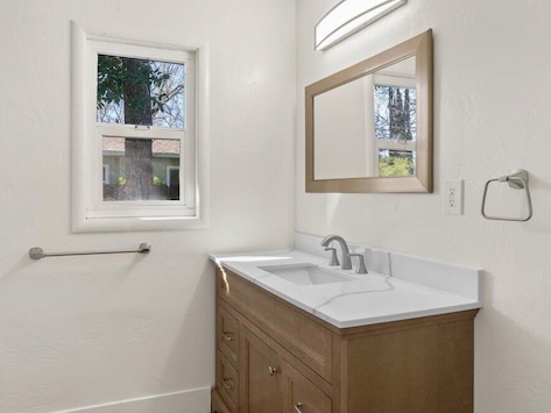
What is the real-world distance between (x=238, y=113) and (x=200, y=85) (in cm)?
24

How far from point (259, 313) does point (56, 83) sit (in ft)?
4.68

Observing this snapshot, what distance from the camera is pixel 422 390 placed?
137 cm

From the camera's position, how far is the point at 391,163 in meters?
1.84

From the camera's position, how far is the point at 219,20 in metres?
2.50

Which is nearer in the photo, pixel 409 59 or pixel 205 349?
pixel 409 59

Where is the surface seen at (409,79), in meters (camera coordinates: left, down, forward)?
(-0.50, -0.47, 1.74)

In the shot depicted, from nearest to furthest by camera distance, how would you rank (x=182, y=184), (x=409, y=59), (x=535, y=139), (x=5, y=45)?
1. (x=535, y=139)
2. (x=409, y=59)
3. (x=5, y=45)
4. (x=182, y=184)

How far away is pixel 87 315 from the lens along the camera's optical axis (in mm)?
2275

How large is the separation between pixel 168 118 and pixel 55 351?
50.2 inches

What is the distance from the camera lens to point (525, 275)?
4.28ft

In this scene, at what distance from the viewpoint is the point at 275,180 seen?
263 centimetres

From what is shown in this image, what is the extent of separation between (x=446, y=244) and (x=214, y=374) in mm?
1502

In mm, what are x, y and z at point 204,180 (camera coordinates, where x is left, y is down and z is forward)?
(371, -133, 2453)

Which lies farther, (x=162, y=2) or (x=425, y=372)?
(x=162, y=2)

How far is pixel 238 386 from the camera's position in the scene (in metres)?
2.09

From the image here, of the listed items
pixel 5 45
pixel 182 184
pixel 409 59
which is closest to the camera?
pixel 409 59

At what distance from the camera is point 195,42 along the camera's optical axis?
244cm

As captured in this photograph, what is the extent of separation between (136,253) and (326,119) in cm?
116

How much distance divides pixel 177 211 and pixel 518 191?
66.1 inches

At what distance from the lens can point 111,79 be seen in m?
2.36

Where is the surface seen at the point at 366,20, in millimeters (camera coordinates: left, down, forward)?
(-379, -776, 1950)

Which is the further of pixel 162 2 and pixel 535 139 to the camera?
pixel 162 2
